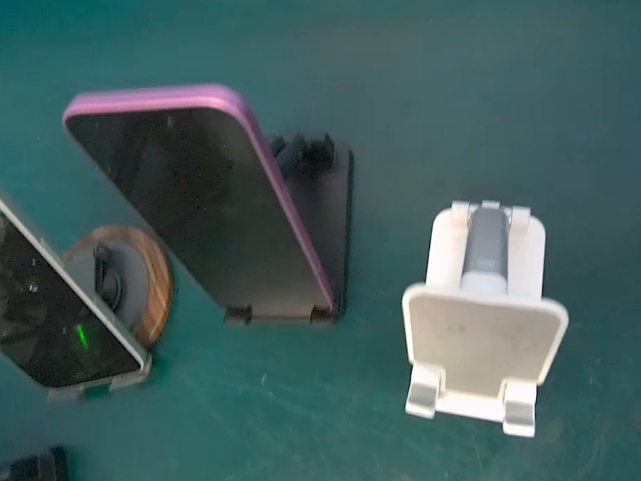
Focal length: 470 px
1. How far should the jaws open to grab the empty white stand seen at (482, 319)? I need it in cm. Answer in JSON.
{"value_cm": 6.6}
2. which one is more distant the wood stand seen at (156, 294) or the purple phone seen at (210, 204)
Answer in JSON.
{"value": "wood stand"}
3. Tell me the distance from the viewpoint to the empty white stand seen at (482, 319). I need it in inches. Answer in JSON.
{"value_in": 7.5}
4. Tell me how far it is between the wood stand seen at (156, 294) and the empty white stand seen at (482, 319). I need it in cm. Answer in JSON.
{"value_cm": 22.2}
